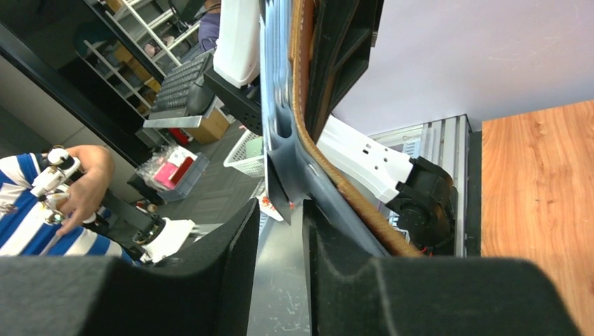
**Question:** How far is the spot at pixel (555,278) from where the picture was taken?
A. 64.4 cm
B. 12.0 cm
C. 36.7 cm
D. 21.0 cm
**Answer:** C.

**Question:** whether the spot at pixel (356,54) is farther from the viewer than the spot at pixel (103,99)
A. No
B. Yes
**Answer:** A.

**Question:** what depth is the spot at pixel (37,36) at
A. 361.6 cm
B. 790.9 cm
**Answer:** A.

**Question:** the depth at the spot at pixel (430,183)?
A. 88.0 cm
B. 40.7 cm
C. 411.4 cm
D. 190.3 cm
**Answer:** B.

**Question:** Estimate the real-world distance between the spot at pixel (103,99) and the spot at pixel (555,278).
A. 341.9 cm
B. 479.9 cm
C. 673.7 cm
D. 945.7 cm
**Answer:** B.

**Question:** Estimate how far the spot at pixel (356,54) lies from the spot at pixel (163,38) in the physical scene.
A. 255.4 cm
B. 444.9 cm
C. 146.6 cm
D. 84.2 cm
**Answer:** B.

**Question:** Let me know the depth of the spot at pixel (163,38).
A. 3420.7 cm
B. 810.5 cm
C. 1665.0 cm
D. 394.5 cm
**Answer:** D.

